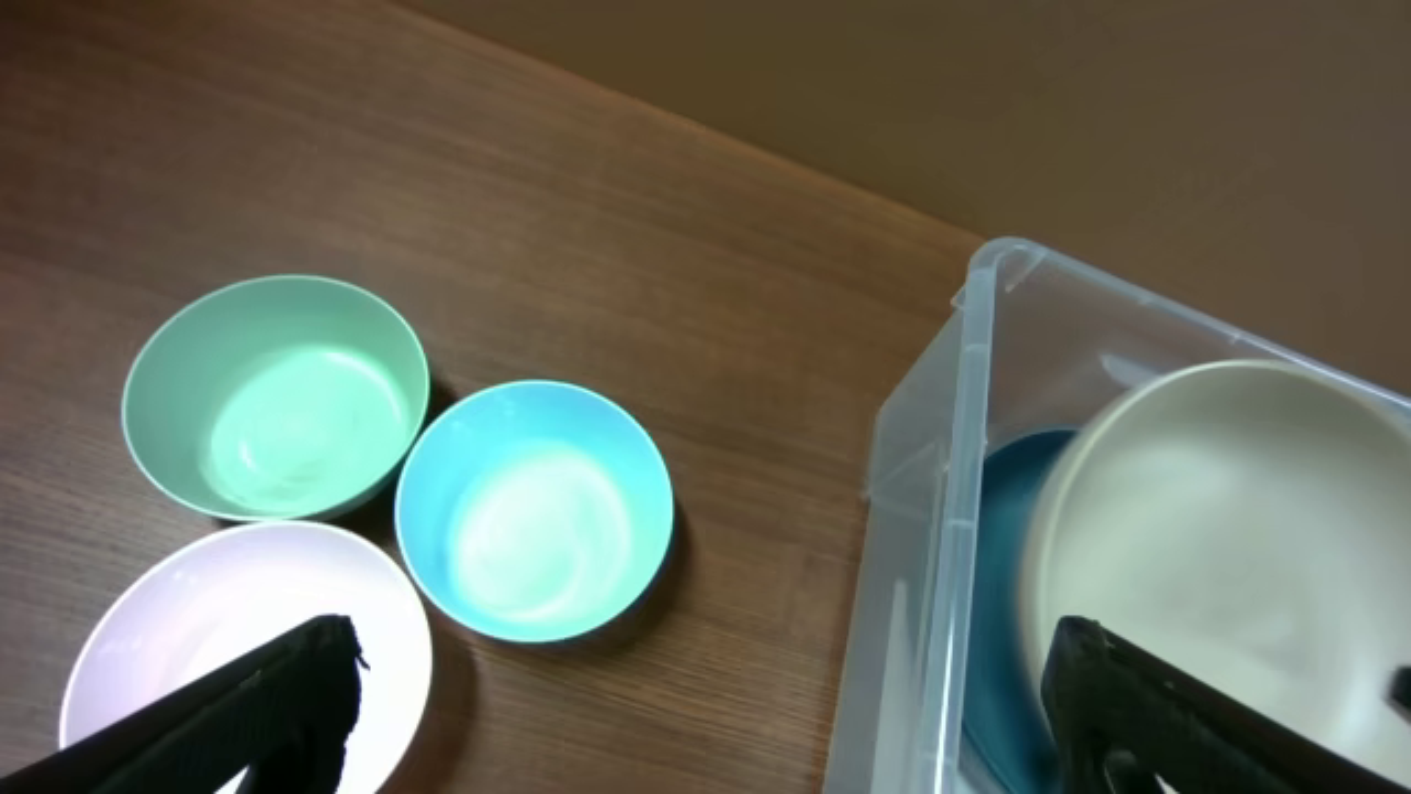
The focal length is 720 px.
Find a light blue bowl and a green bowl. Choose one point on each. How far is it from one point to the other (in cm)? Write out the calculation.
Light blue bowl: pixel (536, 510), depth ≈ 36.1 cm
Green bowl: pixel (276, 393), depth ≈ 35.5 cm
Difference across the image ≈ 14.2 cm
Depth difference = 36.1 - 35.5 = 0.6 cm
Straight-line distance = sqrt(difference across the image^2 + depth difference^2) = sqrt(14.2^2 + 0.6^2) = 14.2 cm
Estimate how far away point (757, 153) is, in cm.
52.0
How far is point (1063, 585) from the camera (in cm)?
30.2
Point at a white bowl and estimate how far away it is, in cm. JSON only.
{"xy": [281, 572], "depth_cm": 30.1}
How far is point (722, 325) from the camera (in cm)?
44.4
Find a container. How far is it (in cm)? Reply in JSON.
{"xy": [1054, 338], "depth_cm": 37.0}
